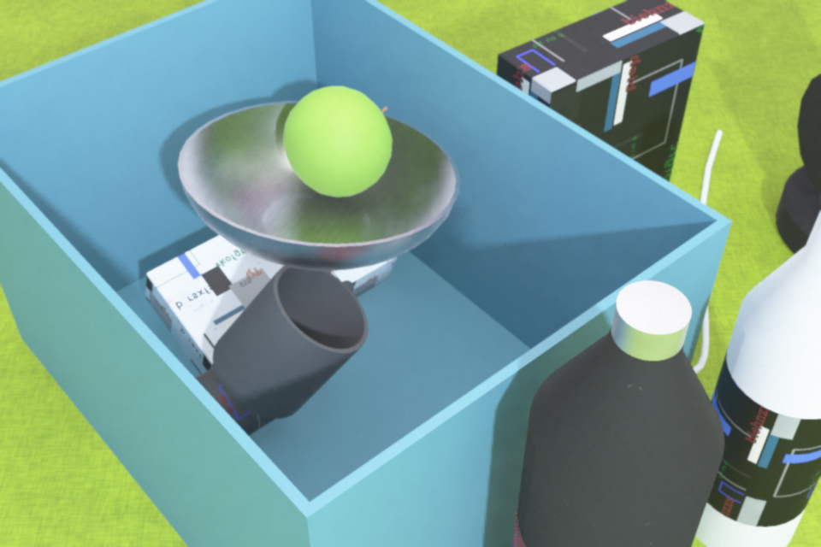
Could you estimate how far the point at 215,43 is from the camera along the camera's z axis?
2.610 ft

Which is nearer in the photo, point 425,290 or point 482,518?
point 482,518

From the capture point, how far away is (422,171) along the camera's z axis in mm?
758

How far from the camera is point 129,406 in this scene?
64.0cm

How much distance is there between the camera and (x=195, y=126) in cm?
82.8

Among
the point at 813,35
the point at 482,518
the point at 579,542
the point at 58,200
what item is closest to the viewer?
the point at 579,542

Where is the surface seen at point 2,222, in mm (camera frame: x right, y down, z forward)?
(-262, -33, 681)

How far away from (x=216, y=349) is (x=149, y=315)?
0.17 meters

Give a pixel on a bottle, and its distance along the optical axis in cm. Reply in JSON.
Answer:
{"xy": [622, 436], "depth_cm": 44.5}

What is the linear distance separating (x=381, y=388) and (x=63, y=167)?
11.11 inches

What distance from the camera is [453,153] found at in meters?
0.78

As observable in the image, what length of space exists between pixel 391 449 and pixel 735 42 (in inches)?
32.00

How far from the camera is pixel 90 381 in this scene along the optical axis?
27.53 inches

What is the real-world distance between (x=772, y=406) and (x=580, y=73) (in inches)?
10.27

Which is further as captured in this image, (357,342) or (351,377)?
(351,377)

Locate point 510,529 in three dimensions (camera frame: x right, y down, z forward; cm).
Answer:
(6.0, 15.3, 63.6)

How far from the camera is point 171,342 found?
0.83m

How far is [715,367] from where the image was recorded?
32.03 inches
